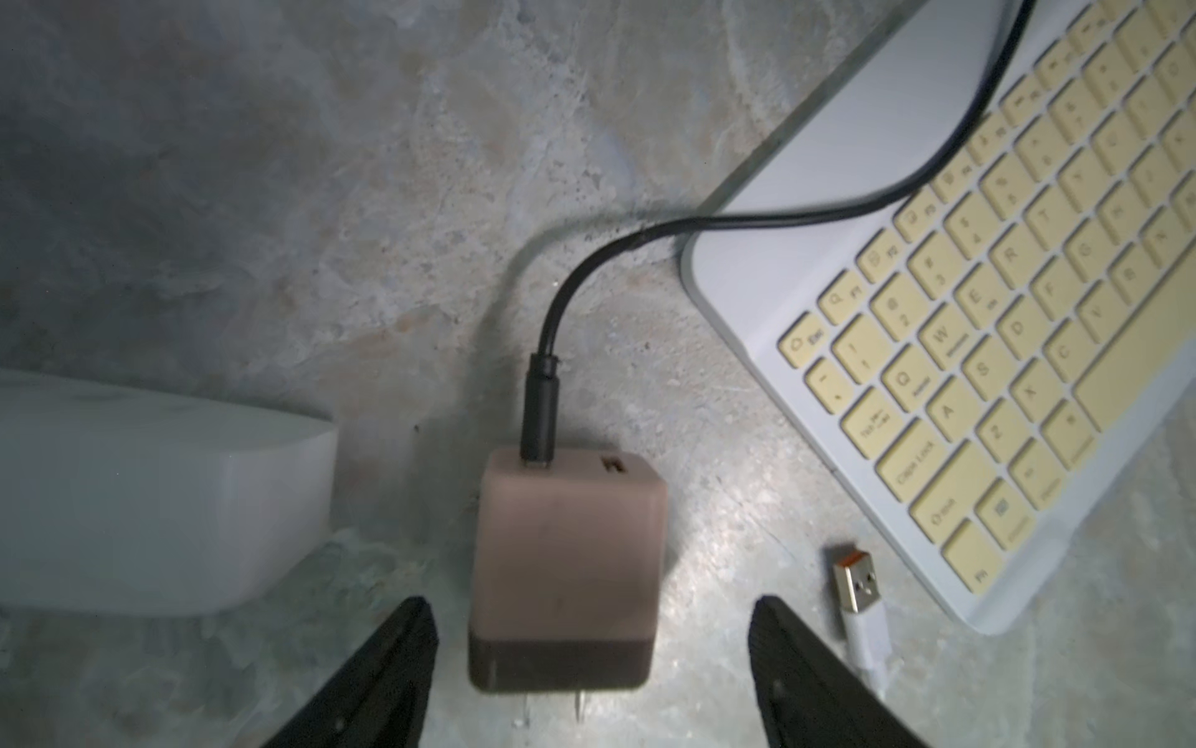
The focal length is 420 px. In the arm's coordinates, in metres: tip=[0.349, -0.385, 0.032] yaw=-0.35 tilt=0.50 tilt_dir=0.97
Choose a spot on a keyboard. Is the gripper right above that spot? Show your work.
Keyboard: at (970, 363)
Going straight down, the gripper lands at: (590, 618)
Offset right in the picture ≈ 0.120 m
Offset up in the picture ≈ 0.056 m
Picture right, in the arm's axes = (cos(yaw), sin(yaw)) = (cos(-0.35), sin(-0.35)) = (0.939, -0.343)
Picture up, in the arm's axes = (-sin(yaw), cos(yaw)) = (0.343, 0.939)
Move = offset right · picture right + offset up · picture up = 0.120 · (0.939, -0.343) + 0.056 · (0.343, 0.939) = (0.132, 0.011) m
Goal = tip + move = (0.349, -0.385) + (0.132, 0.011) = (0.481, -0.374) m
Distance to move = √(0.132² + 0.011²) = 0.132 m
Lined up (within 0.02 m)? 0.132 ≥ 0.02, so no
